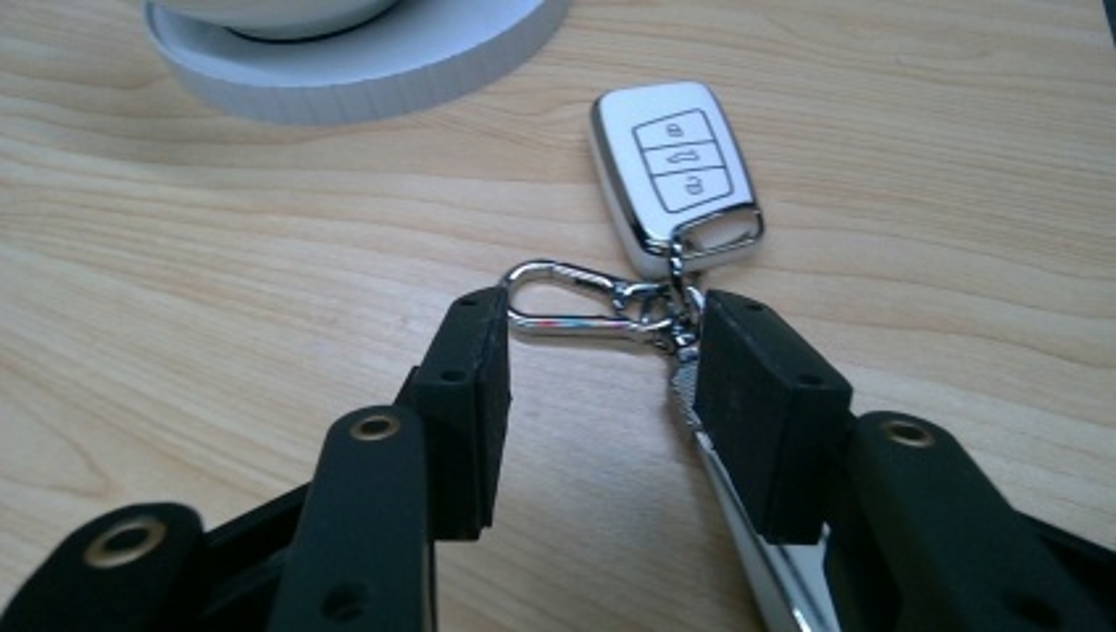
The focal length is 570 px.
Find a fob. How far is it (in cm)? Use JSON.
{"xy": [672, 172], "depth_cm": 15.2}
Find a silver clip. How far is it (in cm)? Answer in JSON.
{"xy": [646, 298], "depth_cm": 14.5}
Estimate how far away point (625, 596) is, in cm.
11.1
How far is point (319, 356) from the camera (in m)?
0.144
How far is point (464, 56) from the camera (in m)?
0.191
